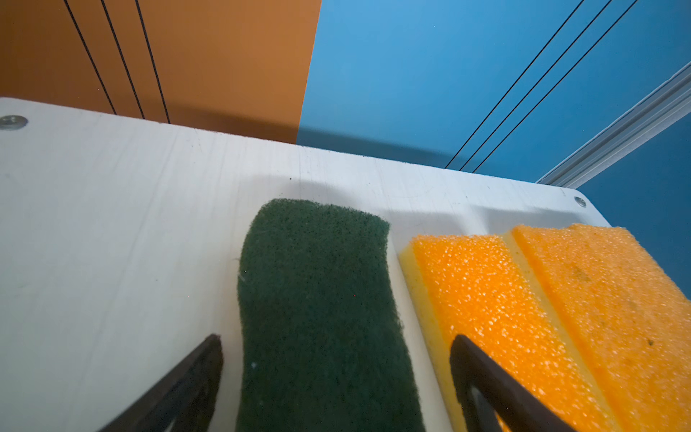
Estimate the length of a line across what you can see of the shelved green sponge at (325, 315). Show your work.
Physical size ≈ 6.3 cm
Endpoints: (240, 315), (397, 315)
Apparent size = 397 - 240 = 157 px
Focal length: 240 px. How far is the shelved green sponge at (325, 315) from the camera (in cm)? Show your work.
Depth = focal length * physical size / apparent size = 240 * 6.3 / 157 = 9.6 cm
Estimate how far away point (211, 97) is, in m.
0.365
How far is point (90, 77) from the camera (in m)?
0.330
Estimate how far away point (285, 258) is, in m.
0.105
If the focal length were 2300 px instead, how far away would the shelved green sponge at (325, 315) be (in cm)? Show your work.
Depth = focal length * physical size / apparent size = 2300 * 6.3 / 157 = 92.3 cm
